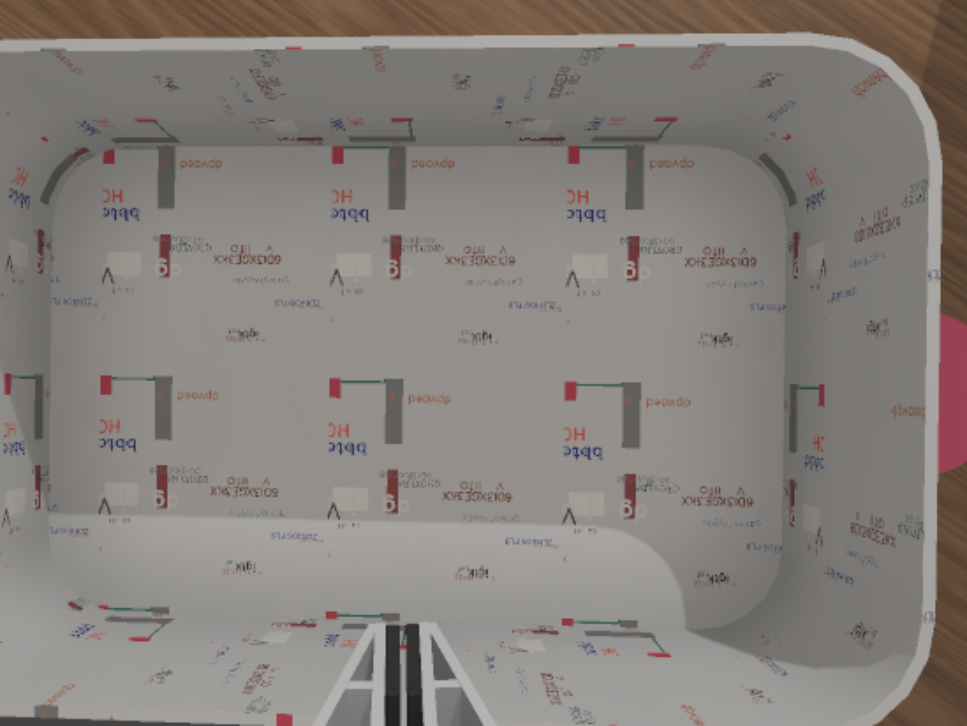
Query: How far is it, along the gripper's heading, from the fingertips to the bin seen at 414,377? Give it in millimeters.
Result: Around 150 millimeters
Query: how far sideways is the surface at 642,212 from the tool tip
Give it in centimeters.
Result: 8.3 centimeters to the right
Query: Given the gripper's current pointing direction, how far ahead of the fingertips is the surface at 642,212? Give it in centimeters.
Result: Around 16.2 centimeters
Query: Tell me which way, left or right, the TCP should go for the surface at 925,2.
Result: Right
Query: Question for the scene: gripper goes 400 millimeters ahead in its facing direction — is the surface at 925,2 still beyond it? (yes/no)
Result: No
